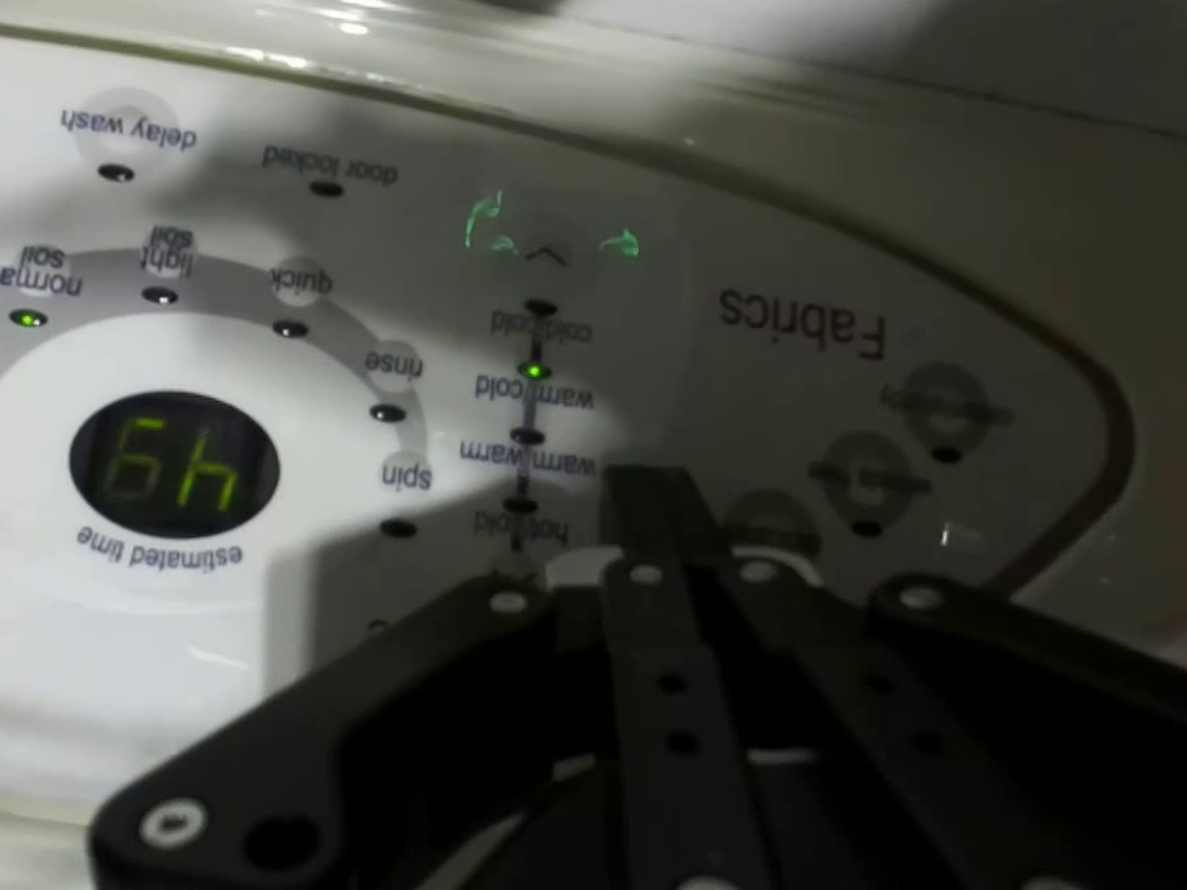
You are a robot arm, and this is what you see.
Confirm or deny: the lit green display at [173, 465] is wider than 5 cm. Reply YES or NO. NO
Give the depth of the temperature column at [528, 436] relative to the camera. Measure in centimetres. The depth is 17.6 cm.
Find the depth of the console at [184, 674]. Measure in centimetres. 15.8 cm from the camera.
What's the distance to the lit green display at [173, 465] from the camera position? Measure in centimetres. Looks like 16.6 cm.
